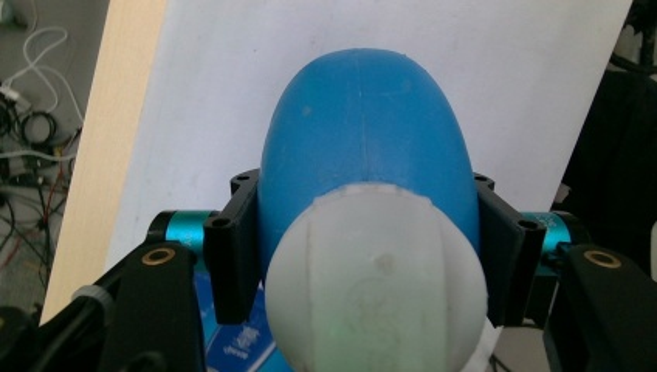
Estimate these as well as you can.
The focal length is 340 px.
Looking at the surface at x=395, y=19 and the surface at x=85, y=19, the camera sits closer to the surface at x=395, y=19.
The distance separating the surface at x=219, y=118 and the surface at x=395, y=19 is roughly 23.9 centimeters.
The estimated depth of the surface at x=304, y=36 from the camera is 39.5 centimeters.
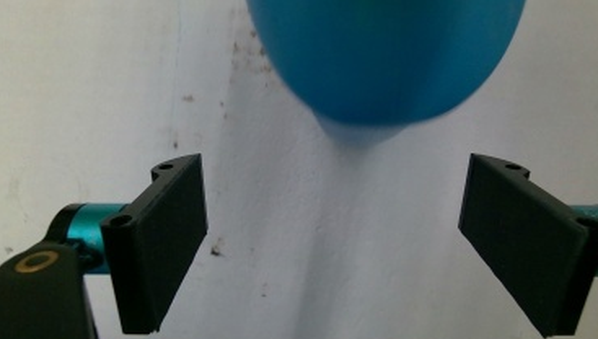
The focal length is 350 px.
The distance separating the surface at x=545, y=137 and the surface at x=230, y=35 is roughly 20.5 centimeters.
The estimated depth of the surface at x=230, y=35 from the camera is 23.0 centimeters.
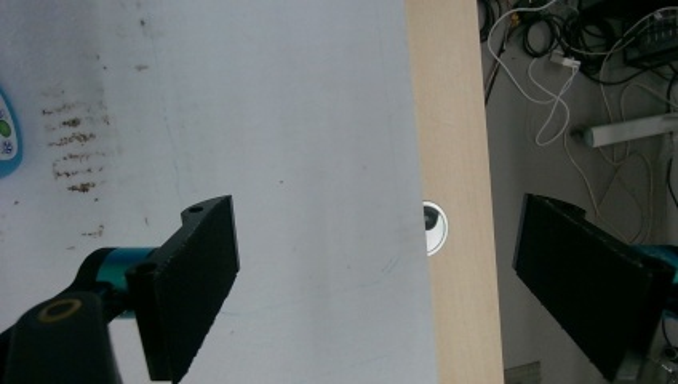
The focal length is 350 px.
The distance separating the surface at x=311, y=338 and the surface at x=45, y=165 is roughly 23.8 centimeters.
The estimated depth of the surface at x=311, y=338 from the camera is 29.9 centimeters.
